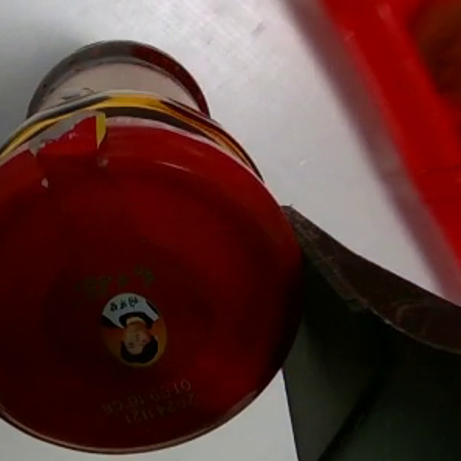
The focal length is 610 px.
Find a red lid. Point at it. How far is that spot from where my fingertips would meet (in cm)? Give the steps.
Where the fingertips would meet: at (124, 218), depth ≈ 14.9 cm
Red lid: at (121, 276), depth ≈ 10.2 cm
Forward = object depth − fingertip depth = 10.2 − 14.9 = -4.7 cm
Right of the fingertips ≈ 0.1 cm
Down from the fingertips ≈ 0.4 cm
Distance = √(forward² + right² + down²) = √((-4.7)² + 0.1² + 0.4²) = 4.7 cm
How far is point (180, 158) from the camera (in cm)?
9.9
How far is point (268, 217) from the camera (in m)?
0.10
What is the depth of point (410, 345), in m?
0.07
